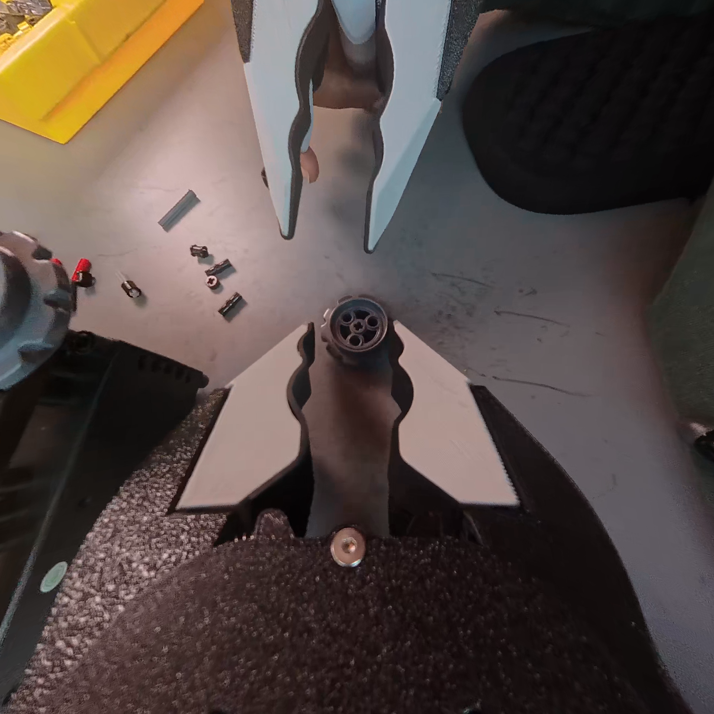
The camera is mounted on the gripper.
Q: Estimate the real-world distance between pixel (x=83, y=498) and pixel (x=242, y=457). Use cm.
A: Approx. 6.4cm
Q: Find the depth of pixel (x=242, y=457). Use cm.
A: Approx. 7.2cm
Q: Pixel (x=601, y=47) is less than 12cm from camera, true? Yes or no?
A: No
